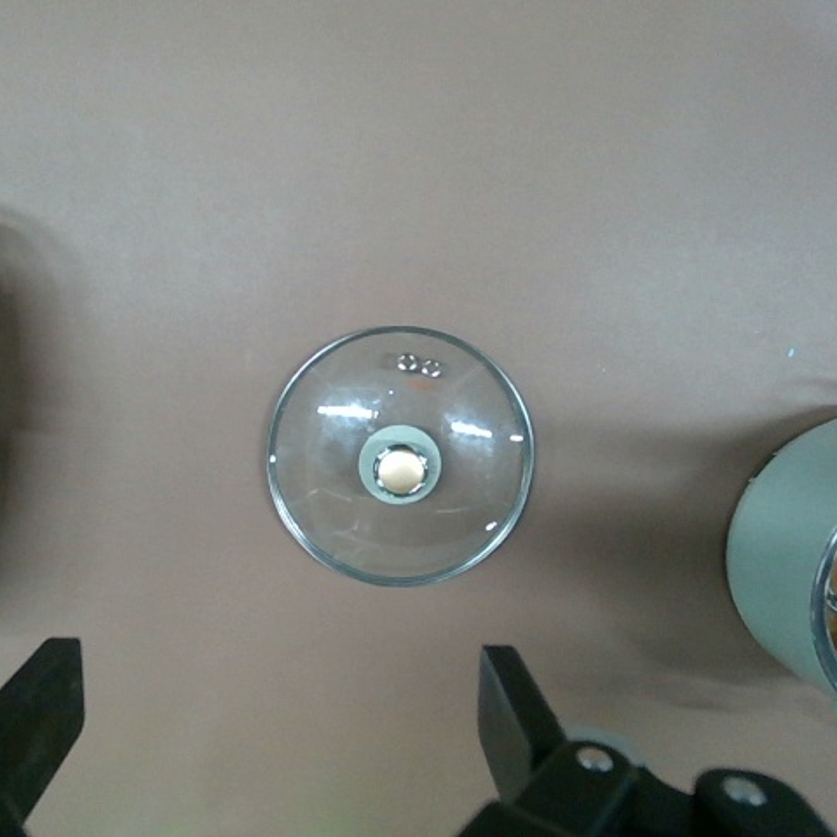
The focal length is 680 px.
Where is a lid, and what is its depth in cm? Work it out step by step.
Pixel: (401, 455)
Edges: (267, 455), (532, 455)
Size in the image = 532 − 267 = 265 px
Physical size ≈ 24.0 cm
Distance = focal length × physical size / size in the image = 680 × 24.0 / 265 = 61.6 cm
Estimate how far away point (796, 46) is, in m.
0.551
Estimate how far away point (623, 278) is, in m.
0.585
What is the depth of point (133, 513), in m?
0.642
